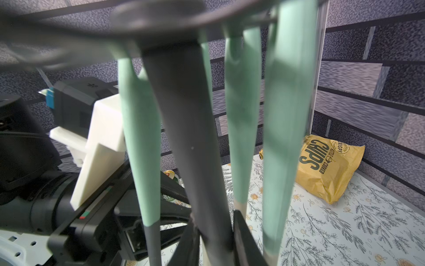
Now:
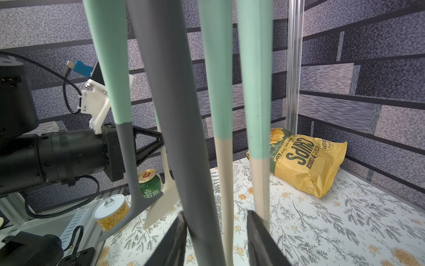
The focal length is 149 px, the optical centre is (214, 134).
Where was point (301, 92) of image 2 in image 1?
[319, 88]
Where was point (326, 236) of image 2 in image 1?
[334, 242]
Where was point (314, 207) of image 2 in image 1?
[324, 212]
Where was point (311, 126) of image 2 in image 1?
[327, 125]
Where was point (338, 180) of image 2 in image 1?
[351, 184]
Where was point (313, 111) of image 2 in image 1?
[331, 110]
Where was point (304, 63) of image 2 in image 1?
[325, 58]
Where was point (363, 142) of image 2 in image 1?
[382, 148]
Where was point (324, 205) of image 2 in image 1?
[334, 211]
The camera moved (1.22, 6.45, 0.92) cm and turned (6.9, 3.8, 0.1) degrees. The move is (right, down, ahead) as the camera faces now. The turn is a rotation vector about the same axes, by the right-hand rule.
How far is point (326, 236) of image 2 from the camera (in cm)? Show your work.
In image 1: (334, 242)
Lens distortion: small, but non-square pixels can throw off triangulation
Depth ~ 30.7 cm
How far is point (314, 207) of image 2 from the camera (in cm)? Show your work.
In image 1: (324, 212)
Lens distortion: small, but non-square pixels can throw off triangulation
Depth ~ 36.8 cm
